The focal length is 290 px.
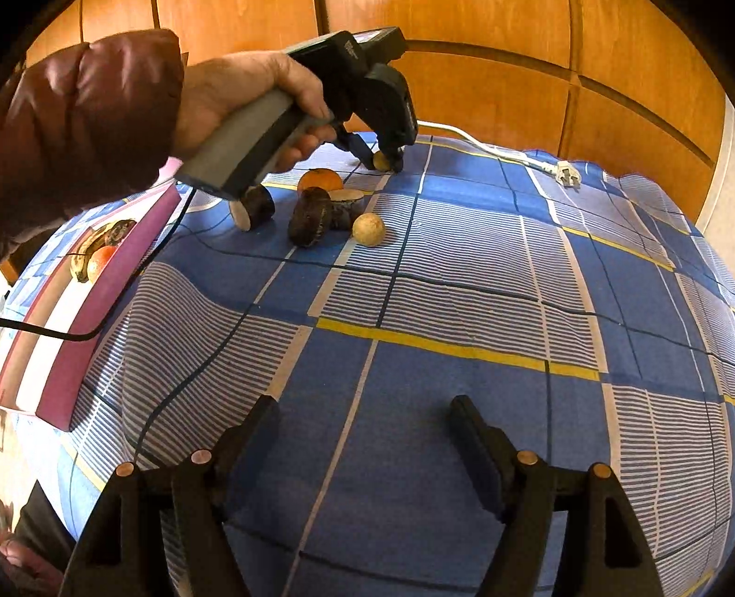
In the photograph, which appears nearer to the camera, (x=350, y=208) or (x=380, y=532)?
(x=380, y=532)

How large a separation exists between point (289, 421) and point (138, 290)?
135 millimetres

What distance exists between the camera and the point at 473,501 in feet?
0.270

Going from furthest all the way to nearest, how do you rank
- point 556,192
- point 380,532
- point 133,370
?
1. point 556,192
2. point 133,370
3. point 380,532

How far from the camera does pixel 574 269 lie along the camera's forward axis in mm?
171

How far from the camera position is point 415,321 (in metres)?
0.147

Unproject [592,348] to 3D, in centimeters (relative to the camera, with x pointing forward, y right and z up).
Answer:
(12.6, 13.1, -2.6)

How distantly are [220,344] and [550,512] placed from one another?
0.160 metres

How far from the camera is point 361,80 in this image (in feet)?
0.462

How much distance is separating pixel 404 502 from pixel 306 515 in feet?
0.122

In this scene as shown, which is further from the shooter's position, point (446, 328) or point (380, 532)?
point (446, 328)

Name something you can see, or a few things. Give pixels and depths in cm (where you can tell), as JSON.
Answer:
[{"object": "spotted banana", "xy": [101, 242]}, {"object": "pale tan ball-shaped fruit", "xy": [369, 230], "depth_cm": 18.4}, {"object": "dark red padded sleeve", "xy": [89, 118]}]

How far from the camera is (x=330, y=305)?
0.158 m

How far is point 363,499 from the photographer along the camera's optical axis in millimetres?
86

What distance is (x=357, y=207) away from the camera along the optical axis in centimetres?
20.3

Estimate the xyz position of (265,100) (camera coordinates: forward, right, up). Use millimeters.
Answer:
(124, -55, 111)

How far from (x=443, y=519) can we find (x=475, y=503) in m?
0.014

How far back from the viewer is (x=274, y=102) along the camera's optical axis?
5.02 inches
